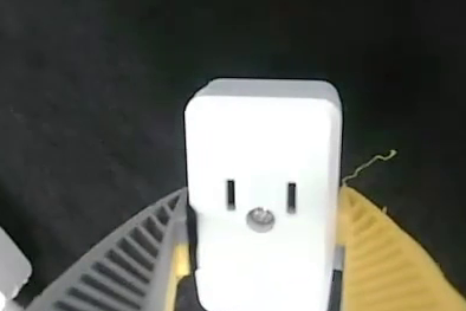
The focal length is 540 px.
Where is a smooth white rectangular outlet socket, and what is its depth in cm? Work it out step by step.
Location: (263, 138)
Edge pixels: (195, 211), (336, 211)
Size in the image = 336 - 195 = 141 px
Physical size ~ 3.0 cm
Depth = focal length * physical size / size in the image = 540 * 3.0 / 141 = 11.5 cm
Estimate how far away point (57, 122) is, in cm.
14.5
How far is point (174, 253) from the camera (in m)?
0.107
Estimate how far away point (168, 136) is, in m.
0.144
